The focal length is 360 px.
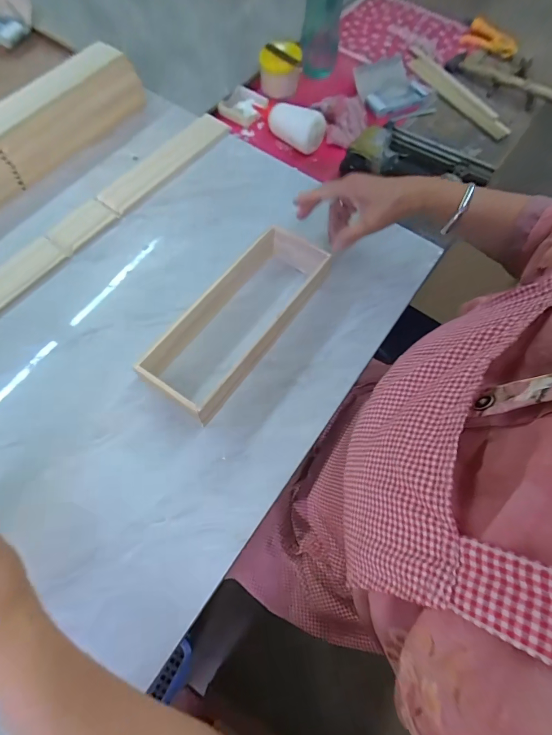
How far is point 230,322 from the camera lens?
508 mm

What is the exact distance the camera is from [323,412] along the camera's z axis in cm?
46.6

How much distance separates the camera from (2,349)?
0.474 m

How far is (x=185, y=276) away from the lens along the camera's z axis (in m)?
0.550

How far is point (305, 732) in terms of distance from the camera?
2.392 ft

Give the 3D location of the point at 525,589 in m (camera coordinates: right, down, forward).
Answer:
(0.104, 0.093, 0.149)

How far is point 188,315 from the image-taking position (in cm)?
44.8

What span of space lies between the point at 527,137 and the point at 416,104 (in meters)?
0.219

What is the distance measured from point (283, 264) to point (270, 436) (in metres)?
0.258

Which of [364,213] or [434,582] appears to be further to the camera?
[364,213]

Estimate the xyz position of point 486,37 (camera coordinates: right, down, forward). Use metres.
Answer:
(0.477, -0.747, 0.828)

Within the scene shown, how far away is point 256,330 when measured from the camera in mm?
532

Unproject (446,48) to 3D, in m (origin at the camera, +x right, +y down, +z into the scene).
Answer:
(0.387, -0.726, 0.831)

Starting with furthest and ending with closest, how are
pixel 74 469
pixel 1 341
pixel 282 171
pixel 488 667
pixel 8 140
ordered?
pixel 282 171
pixel 8 140
pixel 1 341
pixel 74 469
pixel 488 667

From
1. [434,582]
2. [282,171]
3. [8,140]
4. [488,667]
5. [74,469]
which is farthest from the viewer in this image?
[282,171]

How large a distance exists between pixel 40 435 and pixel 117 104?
0.563m

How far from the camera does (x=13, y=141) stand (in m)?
0.531

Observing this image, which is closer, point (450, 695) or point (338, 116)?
point (450, 695)

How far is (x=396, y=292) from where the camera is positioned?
1.801 feet

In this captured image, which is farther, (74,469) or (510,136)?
(510,136)

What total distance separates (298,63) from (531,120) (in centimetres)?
47.1

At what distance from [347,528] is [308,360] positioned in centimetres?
26.1

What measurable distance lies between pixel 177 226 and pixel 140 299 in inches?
5.78
